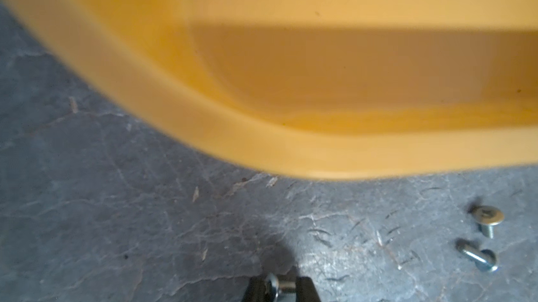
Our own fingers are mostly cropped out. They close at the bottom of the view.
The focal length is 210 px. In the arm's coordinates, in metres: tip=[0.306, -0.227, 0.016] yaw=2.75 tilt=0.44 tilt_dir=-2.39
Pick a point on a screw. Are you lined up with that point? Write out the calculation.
Screw: at (487, 215)
Spot straight below the gripper: (277, 289)
Gap right in the picture ≈ 0.106 m
Gap up in the picture ≈ 0.028 m
Picture right, in the arm's axes = (cos(yaw), sin(yaw)) = (cos(2.75), sin(2.75)) = (-0.924, 0.382)
Picture up, in the arm's axes = (-sin(yaw), cos(yaw)) = (-0.382, -0.924)
Move = gap right × picture right + gap up × picture up = 0.106 × (-0.924, 0.382) + 0.028 × (-0.382, -0.924) = (-0.109, 0.015) m
Target = tip + move = (0.306, -0.227) + (-0.109, 0.015) = (0.197, -0.212) m
Distance to move = √((-0.109)² + 0.015²) = 0.110 m
Lined up (within 0.02 m)? 0.110 ≥ 0.02, so no
